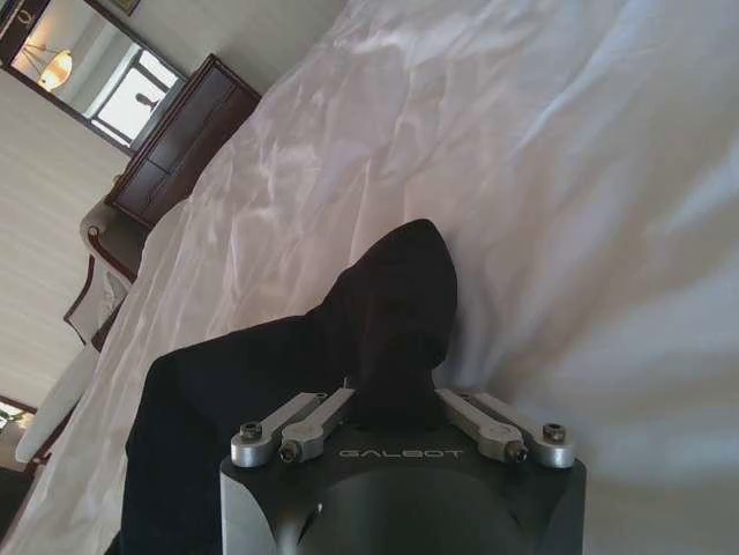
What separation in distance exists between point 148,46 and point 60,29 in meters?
0.498

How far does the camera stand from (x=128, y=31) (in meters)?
2.875

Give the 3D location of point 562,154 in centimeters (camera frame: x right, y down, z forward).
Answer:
(11.4, -7.3, 25.9)

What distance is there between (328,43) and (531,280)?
1.184 meters

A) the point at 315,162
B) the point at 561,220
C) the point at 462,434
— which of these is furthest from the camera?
the point at 315,162

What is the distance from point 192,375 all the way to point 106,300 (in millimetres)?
3155

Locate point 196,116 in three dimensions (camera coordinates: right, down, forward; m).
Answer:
(-1.040, -1.023, 2.791)

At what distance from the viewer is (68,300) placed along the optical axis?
3547mm

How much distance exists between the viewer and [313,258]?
42.2 centimetres

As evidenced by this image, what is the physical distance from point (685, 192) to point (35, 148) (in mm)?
3828

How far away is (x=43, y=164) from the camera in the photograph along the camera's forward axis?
311.5 centimetres

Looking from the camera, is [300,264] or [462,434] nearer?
[462,434]

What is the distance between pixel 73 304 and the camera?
11.542 feet

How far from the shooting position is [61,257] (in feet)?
11.173

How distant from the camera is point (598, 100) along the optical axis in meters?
0.259

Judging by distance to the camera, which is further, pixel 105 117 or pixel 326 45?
pixel 105 117

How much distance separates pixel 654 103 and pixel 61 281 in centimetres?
409.7

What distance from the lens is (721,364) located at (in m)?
0.152

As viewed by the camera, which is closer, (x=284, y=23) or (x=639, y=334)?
(x=639, y=334)

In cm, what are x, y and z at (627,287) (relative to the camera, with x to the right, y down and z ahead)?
(11.0, 0.3, 18.8)

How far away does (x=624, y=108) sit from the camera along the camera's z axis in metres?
0.242

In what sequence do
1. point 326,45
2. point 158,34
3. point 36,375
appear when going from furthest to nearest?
point 36,375, point 158,34, point 326,45

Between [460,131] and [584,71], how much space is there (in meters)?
0.097
